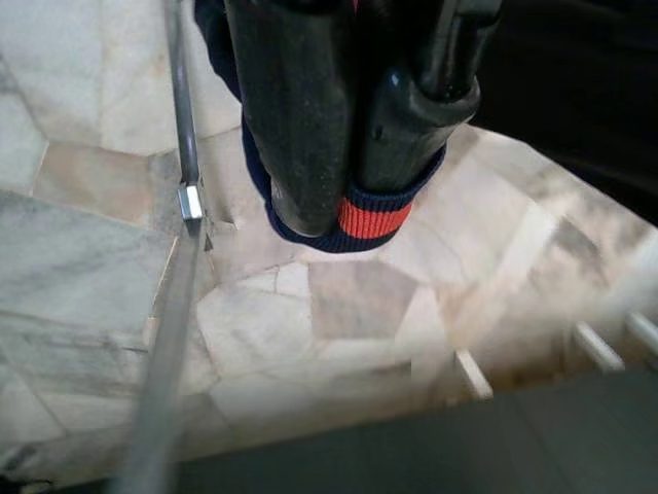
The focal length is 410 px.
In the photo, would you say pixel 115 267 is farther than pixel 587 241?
No

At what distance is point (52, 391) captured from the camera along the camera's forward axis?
97.3cm

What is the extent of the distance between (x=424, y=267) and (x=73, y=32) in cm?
82.2

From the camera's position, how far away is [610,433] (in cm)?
87.0

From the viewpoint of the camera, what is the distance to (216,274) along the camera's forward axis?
896 mm

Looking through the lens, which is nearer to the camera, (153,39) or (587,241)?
(153,39)

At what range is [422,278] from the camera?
1038mm

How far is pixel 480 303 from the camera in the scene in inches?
44.82

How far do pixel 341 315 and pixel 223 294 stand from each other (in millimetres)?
303

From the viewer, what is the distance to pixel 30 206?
728 mm

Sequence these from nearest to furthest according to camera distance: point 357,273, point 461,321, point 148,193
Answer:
point 148,193 → point 357,273 → point 461,321

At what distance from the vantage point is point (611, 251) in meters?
1.14

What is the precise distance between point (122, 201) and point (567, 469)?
3.322ft

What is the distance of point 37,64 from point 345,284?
27.91 inches

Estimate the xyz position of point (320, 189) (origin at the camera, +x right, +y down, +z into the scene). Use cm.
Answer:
(-0.1, -1.1, 6.9)

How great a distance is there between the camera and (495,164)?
2.940 feet

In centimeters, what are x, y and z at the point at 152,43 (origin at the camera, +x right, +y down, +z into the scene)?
(-27.1, -32.3, 63.1)

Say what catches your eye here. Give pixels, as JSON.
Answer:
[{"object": "dark navy garment", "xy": [376, 218]}, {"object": "rack leg", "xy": [176, 287]}]
